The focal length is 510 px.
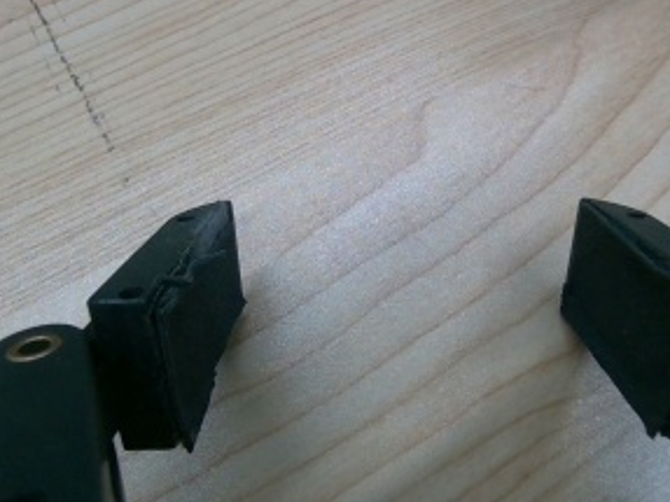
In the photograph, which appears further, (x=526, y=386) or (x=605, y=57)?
(x=605, y=57)

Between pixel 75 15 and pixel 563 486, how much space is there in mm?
169

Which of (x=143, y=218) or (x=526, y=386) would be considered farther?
(x=143, y=218)

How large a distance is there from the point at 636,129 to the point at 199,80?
11.3 cm

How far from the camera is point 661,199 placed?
0.114 metres

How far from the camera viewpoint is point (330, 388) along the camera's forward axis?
0.101 metres

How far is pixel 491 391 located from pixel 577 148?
6.4cm

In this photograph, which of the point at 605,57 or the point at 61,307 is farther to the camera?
the point at 605,57

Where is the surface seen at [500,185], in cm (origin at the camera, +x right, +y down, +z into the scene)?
(3.9, -1.5, 11.8)

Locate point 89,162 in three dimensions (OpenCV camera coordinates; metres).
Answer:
(-0.059, -0.021, 0.126)

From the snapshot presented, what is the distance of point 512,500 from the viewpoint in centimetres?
9.0

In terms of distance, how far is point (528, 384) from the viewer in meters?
0.098

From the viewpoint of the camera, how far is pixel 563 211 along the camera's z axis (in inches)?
4.48

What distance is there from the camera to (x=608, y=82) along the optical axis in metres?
0.128

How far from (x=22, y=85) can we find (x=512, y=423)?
14.5 cm

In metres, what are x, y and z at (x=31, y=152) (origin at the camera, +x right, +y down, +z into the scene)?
(-0.074, -0.024, 0.128)

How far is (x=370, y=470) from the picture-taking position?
94mm

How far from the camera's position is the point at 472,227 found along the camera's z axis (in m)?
0.113

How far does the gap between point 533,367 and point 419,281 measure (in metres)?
0.029

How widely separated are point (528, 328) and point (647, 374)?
32 mm

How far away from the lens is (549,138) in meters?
0.122
